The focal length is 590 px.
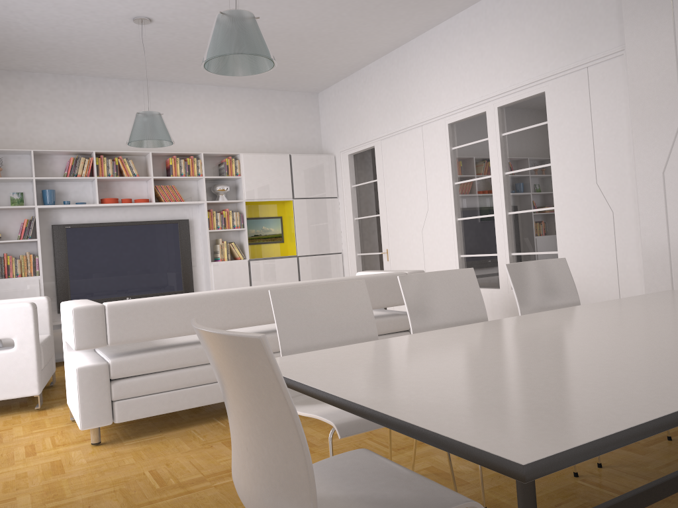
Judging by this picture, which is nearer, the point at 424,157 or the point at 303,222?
the point at 424,157

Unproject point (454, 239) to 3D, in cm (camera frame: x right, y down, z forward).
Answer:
(130, -2, 659)

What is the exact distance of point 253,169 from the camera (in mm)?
8118

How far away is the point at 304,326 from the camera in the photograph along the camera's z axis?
2.49 m

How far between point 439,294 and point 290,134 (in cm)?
638

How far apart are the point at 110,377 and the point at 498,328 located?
2.42m

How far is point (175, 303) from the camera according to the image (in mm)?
3732

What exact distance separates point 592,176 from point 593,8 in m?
1.39

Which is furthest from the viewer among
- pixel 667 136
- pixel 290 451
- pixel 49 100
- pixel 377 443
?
pixel 49 100

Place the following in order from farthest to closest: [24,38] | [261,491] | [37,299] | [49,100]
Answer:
[49,100] > [24,38] > [37,299] > [261,491]

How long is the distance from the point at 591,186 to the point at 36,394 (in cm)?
480

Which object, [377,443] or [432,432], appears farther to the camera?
[377,443]

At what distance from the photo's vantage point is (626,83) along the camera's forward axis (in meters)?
4.69

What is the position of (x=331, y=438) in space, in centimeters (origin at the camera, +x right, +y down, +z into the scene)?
(-3, 68, 204)

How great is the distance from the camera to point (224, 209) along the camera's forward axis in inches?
323

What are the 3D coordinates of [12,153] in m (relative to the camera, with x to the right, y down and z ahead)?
(-3.83, -1.03, 6.89)

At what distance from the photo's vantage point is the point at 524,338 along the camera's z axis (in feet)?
6.61

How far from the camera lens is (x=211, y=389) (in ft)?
12.6

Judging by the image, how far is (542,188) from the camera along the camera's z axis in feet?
18.2

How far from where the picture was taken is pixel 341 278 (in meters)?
4.36

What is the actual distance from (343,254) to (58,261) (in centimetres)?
383

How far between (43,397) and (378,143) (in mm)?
4875

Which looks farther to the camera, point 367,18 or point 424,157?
point 424,157
